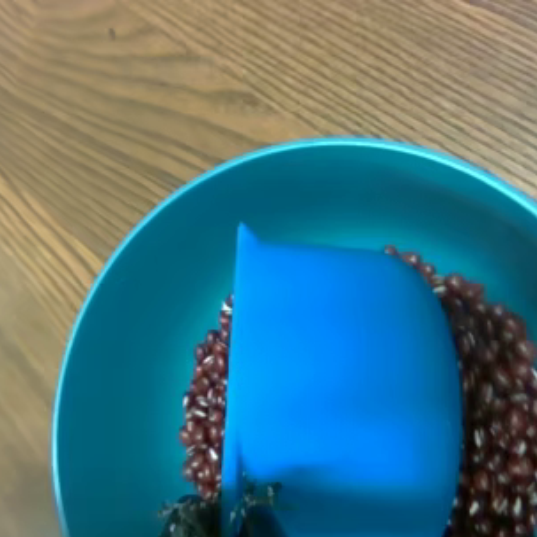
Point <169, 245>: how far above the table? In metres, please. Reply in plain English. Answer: Measured up from the table, point <169, 245> is at 0.091 m.
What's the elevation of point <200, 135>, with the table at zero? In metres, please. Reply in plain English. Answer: Point <200, 135> is 0.000 m above the table.
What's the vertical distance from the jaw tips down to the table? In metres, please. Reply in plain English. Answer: To bring its tips level with the table, the hand must descend 0.161 m.
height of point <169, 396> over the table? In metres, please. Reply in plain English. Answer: Point <169, 396> is 0.059 m above the table.
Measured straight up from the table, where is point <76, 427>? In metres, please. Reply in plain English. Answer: Relative to the table, the height of point <76, 427> is 0.097 m.
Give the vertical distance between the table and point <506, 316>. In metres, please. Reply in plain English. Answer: Measured up from the table, point <506, 316> is at 0.049 m.
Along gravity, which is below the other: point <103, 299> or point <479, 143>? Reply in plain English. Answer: The one that's lower is point <479, 143>.
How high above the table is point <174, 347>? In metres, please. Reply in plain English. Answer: Measured up from the table, point <174, 347> is at 0.063 m.
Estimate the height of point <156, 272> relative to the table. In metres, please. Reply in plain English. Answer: Measured up from the table, point <156, 272> is at 0.088 m.
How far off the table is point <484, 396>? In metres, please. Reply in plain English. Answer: Measured up from the table, point <484, 396> is at 0.049 m.
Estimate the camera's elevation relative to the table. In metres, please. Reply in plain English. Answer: The lens's height over the table is 0.250 m.
